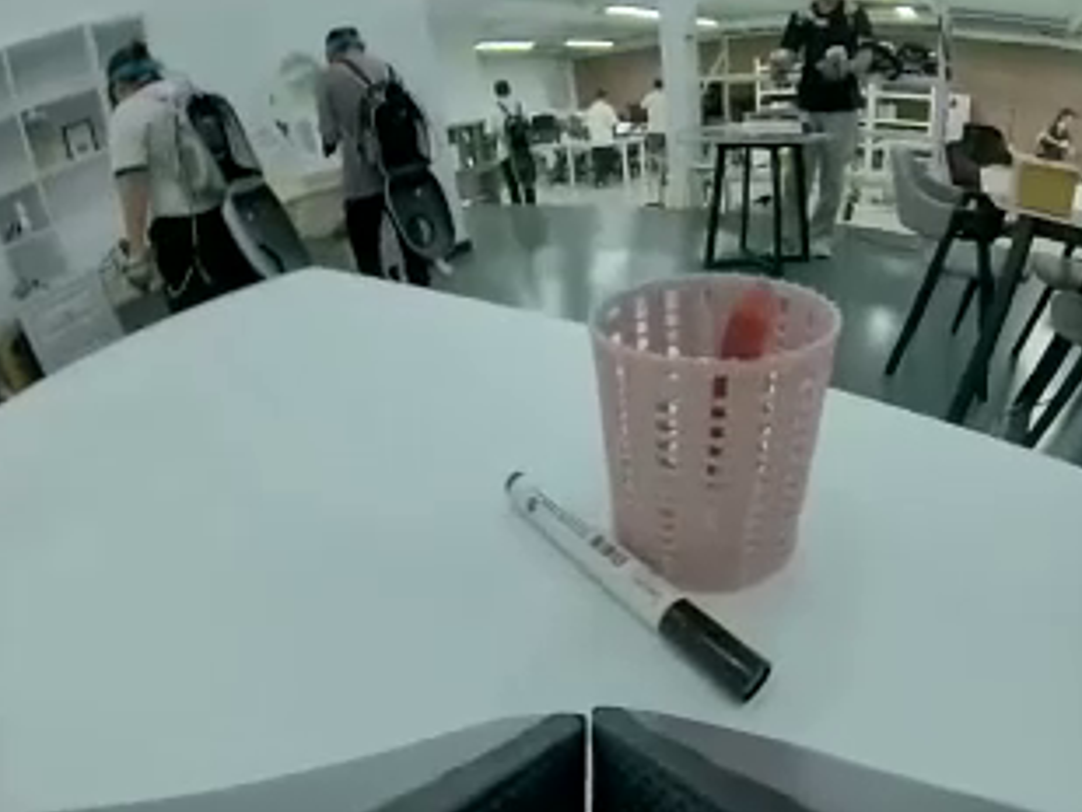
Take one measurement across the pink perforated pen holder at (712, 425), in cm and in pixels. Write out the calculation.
Actual size ~ 7.4 cm
Edge pixels: (602, 409), (814, 452)
Apparent size = sqrt((814 - 602)**2 + (452 - 409)**2) = 216 px
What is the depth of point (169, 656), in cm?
19.0
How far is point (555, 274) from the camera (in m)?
3.167
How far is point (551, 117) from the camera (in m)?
4.893
